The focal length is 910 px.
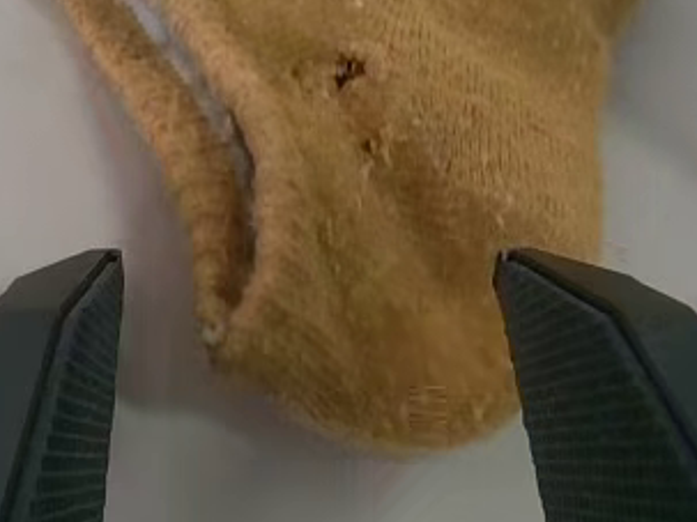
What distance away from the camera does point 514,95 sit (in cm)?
13.8

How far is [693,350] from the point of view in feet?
0.26

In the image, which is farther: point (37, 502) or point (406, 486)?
point (406, 486)

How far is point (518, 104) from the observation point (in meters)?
0.14

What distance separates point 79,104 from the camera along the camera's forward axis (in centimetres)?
10.9

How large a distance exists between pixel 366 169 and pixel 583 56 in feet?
0.19

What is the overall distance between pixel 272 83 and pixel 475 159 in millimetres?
30

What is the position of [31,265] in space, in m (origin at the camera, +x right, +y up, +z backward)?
(-0.036, -0.001, -0.100)

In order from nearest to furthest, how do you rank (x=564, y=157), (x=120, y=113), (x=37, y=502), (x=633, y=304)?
(x=37, y=502) < (x=633, y=304) < (x=120, y=113) < (x=564, y=157)

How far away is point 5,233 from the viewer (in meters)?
0.10

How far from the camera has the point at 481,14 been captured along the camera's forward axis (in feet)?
0.47

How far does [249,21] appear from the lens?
11.2 cm

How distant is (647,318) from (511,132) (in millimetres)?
54

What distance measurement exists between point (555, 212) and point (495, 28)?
0.109 ft

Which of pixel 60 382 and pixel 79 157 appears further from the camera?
pixel 79 157

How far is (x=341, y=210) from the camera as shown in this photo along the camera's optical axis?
0.351 ft

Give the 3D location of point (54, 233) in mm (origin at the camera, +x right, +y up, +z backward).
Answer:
(-34, 3, -102)

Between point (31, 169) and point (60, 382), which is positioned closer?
point (60, 382)

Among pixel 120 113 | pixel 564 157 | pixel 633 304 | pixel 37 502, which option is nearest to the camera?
pixel 37 502

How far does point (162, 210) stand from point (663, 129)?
11.3 cm

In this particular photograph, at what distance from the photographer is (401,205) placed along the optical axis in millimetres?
115

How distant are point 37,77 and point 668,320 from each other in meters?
0.07

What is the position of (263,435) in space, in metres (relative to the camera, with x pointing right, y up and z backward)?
(-0.010, -0.020, -0.105)
